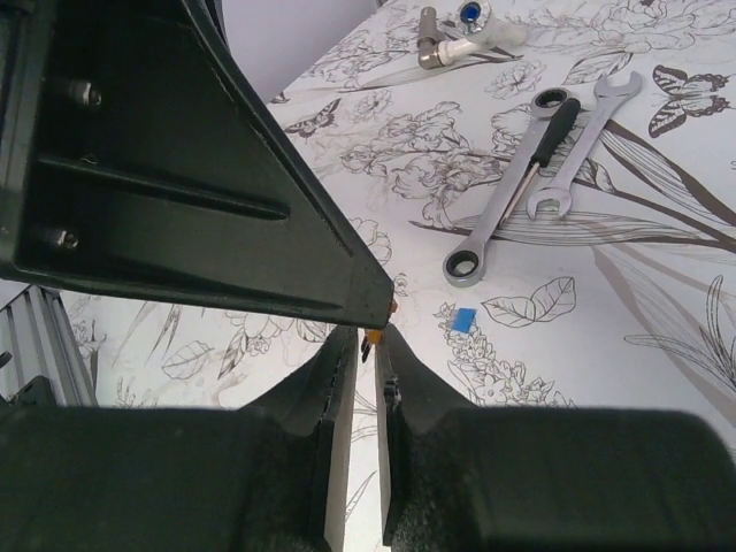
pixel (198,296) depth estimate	10 cm
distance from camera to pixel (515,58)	50 cm
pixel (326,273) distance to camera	11 cm
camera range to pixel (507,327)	32 cm
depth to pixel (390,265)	40 cm
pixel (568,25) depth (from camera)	50 cm
